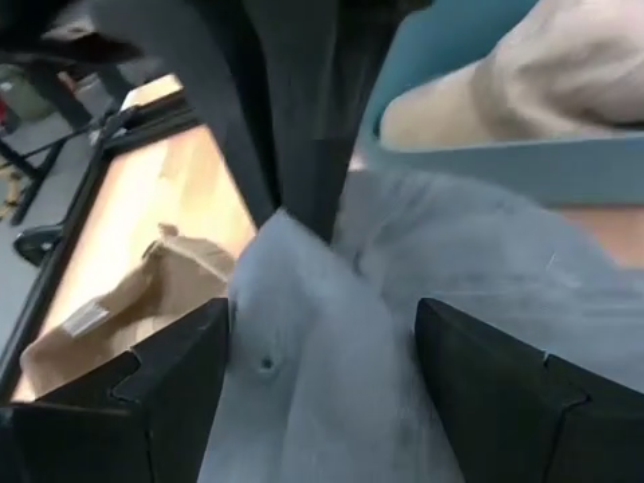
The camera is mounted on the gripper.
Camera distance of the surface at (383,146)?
The camera is 29.2 cm from the surface at (383,146).
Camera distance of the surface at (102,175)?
The camera is 58.3 cm from the surface at (102,175).
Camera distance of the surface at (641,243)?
The camera is 27.5 cm from the surface at (641,243).
